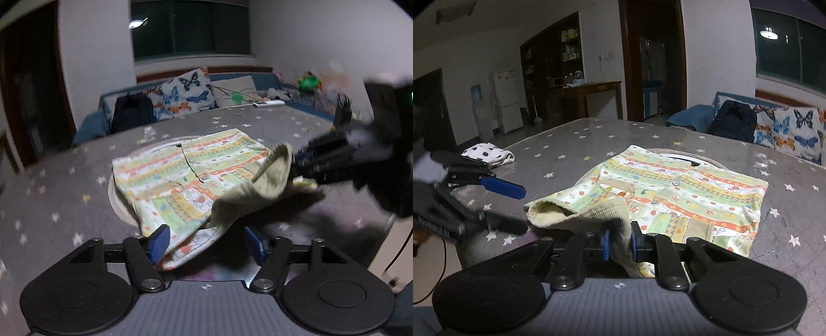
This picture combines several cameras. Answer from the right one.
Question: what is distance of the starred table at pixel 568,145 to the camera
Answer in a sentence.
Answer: Its depth is about 0.56 m.

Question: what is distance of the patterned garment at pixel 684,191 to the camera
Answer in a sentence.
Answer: Its depth is about 0.32 m.

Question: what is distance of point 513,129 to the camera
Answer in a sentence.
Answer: Its depth is about 3.73 m.

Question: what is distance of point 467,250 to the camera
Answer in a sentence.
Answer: Its depth is about 0.22 m.

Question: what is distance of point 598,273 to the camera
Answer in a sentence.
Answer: Its depth is about 0.20 m.

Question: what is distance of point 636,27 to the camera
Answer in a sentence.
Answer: Its depth is about 2.03 m.

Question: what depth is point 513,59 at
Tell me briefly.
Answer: 3.35 m.

